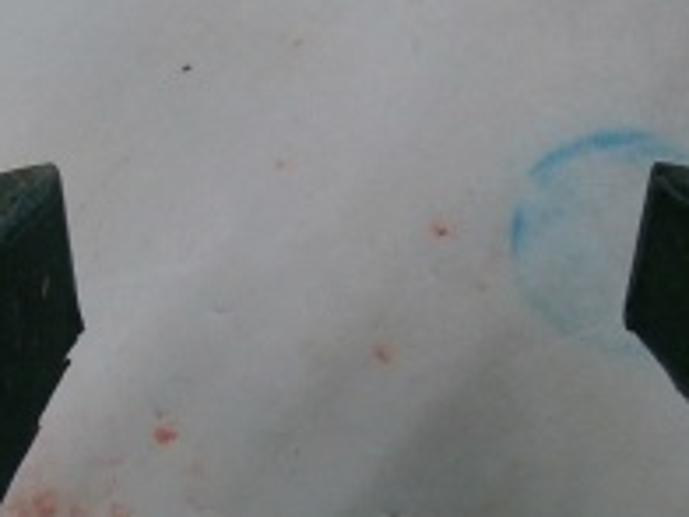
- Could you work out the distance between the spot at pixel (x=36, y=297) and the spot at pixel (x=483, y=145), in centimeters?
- 10.3 centimeters
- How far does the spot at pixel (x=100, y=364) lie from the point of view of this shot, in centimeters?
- 16.1 centimeters
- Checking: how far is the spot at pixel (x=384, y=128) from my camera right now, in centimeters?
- 17.5 centimeters
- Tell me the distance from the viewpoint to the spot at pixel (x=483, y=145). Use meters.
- 0.167 meters
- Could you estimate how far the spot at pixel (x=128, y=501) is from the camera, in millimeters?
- 145 millimeters
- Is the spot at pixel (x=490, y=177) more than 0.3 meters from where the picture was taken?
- no
